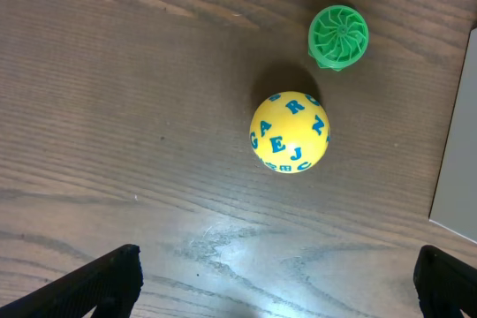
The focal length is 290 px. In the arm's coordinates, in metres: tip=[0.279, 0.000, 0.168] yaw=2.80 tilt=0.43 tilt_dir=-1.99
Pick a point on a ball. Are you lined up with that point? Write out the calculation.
Ball: pixel (291, 131)
Where the gripper would land: (266, 188)
Gap right in the picture ≈ 0.017 m
Gap up in the picture ≈ 0.052 m
Picture right, in the arm's axes = (cos(yaw), sin(yaw)) = (cos(2.80), sin(2.80)) = (-0.942, 0.335)
Picture up, in the arm's axes = (-sin(yaw), cos(yaw)) = (-0.335, -0.942)
Move = gap right × picture right + gap up × picture up = 0.017 × (-0.942, 0.335) + 0.052 × (-0.335, -0.942) = (-0.033, -0.043) m
New position = tip + move = (0.279, 0.000) + (-0.033, -0.043) = (0.246, -0.043) m
Distance to move = √((-0.033)² + (-0.043)²) = 0.054 m
Lined up (within 0.02 m)? 0.054 ≥ 0.02, so no
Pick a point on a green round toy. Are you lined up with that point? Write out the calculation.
Green round toy: pixel (337, 40)
Where the gripper would land: (266, 188)
Gap right in the picture ≈ 0.058 m
Gap up in the picture ≈ 0.131 m
Picture right, in the arm's axes = (cos(yaw), sin(yaw)) = (cos(2.80), sin(2.80)) = (-0.942, 0.335)
Picture up, in the arm's axes = (-sin(yaw), cos(yaw)) = (-0.335, -0.942)
Move = gap right × picture right + gap up × picture up = 0.058 × (-0.942, 0.335) + 0.131 × (-0.335, -0.942) = (-0.099, -0.104) m
New position = tip + move = (0.279, 0.000) + (-0.099, -0.104) = (0.180, -0.104) m
Distance to move = √((-0.099)² + (-0.104)²) = 0.144 m
Lined up (within 0.02 m)? 0.144 ≥ 0.02, so no
